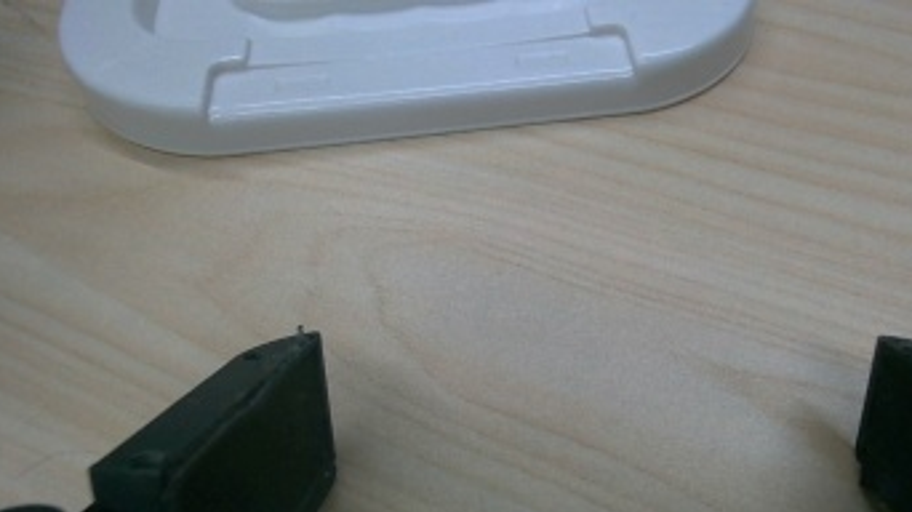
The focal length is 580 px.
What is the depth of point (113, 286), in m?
0.114
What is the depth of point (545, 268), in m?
0.116
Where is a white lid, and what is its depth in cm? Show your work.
Pixel: (404, 68)
Edges: (76, 77), (724, 77)
Apparent span = 724 − 76 = 648 px
Actual span ≈ 14.5 cm
Distance = focal length × actual span / apparent span = 580 × 14.5 / 648 = 13.0 cm
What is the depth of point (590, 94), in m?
0.129
